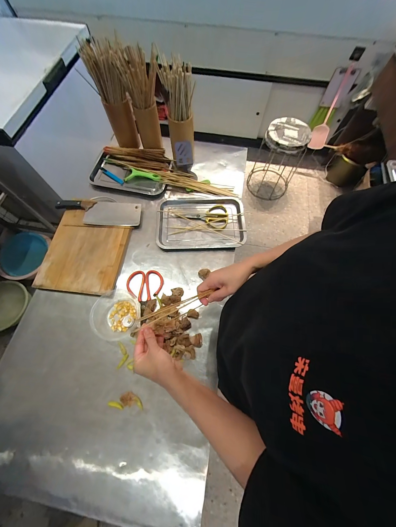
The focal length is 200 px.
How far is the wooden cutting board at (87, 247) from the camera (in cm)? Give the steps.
Edge pixels: (82, 209), (52, 290)
True size across the view ≈ 29.1 cm
Size in pixels = √((82 − 52)² + (290 − 209)²) = 86 px
Distance from the camera = focal length × true size ÷ size in pixels = 200 × 29.1 ÷ 86 = 67.7 cm
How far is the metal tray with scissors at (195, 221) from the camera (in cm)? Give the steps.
Edge pixels: (157, 225), (245, 223)
True size across the view ≈ 30.9 cm
Size in pixels = √((245 − 157)² + (225 − 223)²) = 88 px
Distance from the camera = focal length × true size ÷ size in pixels = 200 × 30.9 ÷ 88 = 70.2 cm
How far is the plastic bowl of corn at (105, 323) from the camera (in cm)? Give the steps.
Edge pixels: (116, 291), (116, 341)
True size across the view ≈ 14.5 cm
Size in pixels = 341 − 291 = 50 px
Distance from the camera = focal length × true size ÷ size in pixels = 200 × 14.5 ÷ 50 = 58.0 cm
